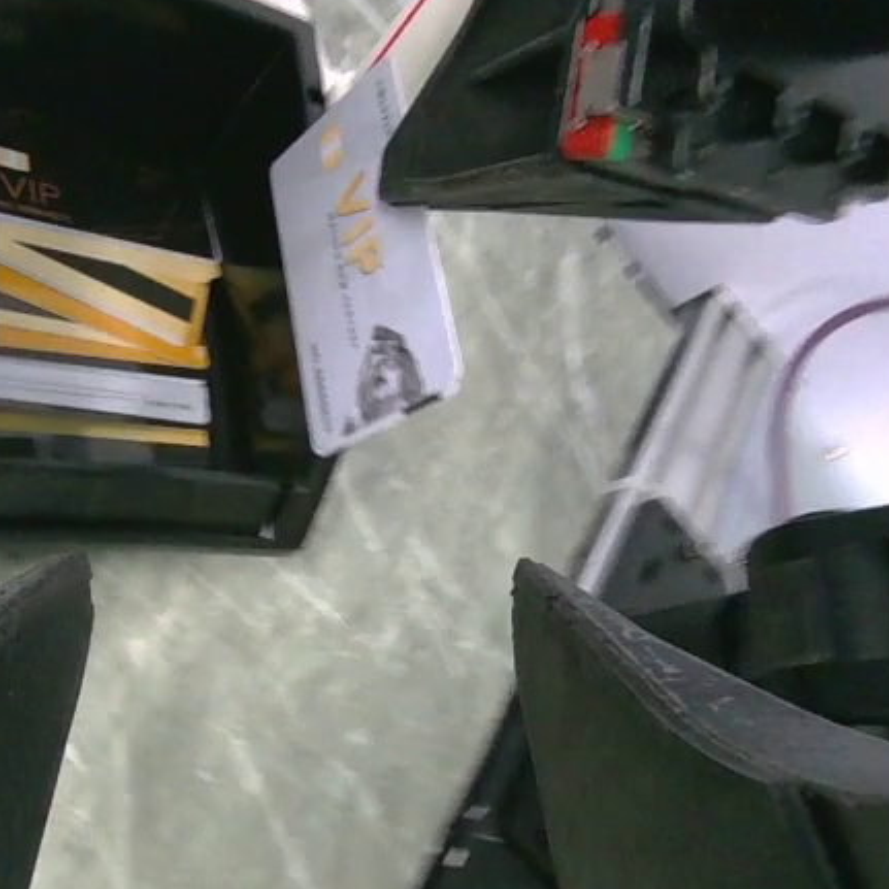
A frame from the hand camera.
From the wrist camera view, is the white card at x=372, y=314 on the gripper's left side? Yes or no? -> no
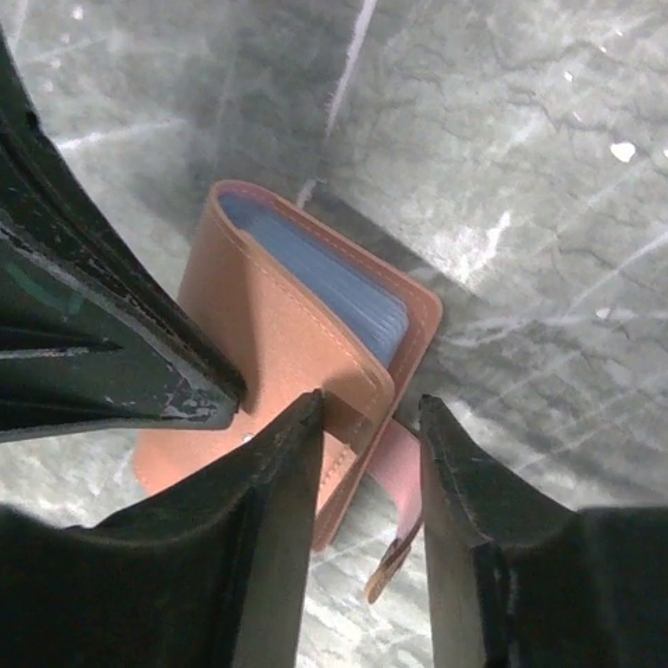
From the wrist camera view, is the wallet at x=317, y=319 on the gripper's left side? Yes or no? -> yes
